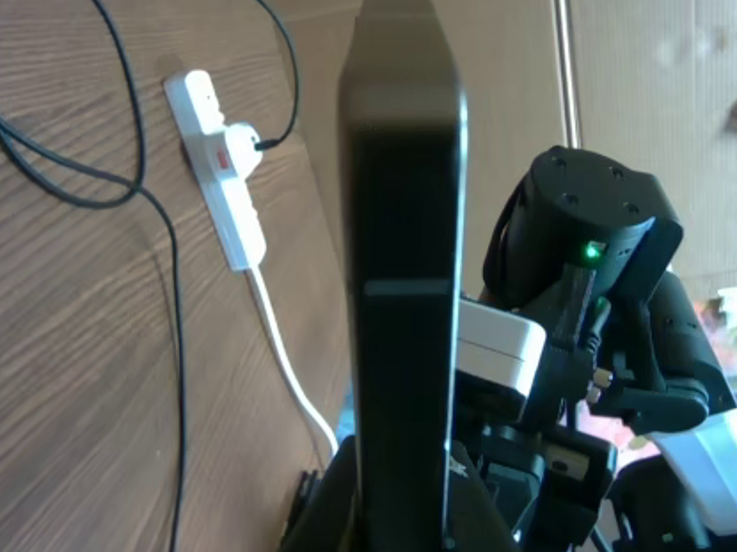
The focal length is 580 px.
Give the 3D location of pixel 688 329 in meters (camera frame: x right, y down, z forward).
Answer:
(0.167, 0.028, 0.289)

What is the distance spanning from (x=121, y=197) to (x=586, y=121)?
72.4 cm

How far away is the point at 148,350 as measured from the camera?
1.548 ft

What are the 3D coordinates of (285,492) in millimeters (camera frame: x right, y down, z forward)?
(-95, 250, 683)

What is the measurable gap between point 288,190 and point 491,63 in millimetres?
373

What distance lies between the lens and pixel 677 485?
1.414 ft

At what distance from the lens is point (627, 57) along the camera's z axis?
0.852 meters

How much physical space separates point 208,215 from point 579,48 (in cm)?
62.1

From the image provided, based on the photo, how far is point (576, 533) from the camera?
234 millimetres

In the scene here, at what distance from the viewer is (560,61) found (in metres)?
0.868

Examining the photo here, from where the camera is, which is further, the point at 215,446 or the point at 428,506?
the point at 215,446

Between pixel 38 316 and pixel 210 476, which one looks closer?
pixel 38 316

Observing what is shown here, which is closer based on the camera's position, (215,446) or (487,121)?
(215,446)

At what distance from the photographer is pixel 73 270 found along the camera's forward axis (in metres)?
0.404

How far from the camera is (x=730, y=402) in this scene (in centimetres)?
30.6

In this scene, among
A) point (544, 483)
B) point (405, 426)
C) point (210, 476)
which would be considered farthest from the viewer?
point (210, 476)

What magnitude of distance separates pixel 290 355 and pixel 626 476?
439 mm

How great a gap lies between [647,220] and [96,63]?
424 mm

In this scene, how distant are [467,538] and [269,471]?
0.628m

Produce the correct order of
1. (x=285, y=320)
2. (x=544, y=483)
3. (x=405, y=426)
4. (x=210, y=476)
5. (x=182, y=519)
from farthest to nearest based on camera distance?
(x=285, y=320)
(x=210, y=476)
(x=182, y=519)
(x=544, y=483)
(x=405, y=426)

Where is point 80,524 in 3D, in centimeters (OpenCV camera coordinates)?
(-17.9, 15.5, 37.7)

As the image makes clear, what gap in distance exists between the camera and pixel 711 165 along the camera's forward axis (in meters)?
0.907

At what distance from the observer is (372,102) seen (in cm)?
4.6
